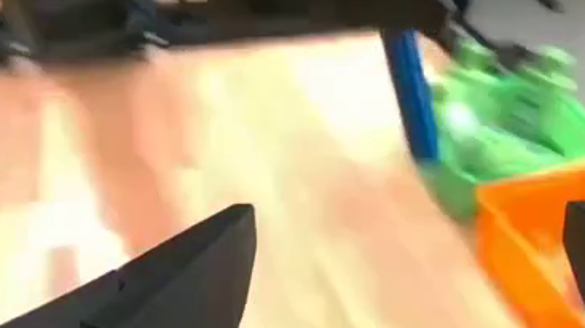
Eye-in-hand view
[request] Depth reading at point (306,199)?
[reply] Roughly 396 millimetres.
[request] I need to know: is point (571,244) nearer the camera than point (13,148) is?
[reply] Yes.
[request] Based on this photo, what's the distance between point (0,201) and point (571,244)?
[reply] Roughly 375 millimetres.
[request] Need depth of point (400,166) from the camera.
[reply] Roughly 429 millimetres.
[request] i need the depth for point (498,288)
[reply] Roughly 342 millimetres.
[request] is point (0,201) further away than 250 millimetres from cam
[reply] Yes.
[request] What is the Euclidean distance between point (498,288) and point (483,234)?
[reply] Roughly 38 millimetres.
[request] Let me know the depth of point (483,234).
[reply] Roughly 344 millimetres.
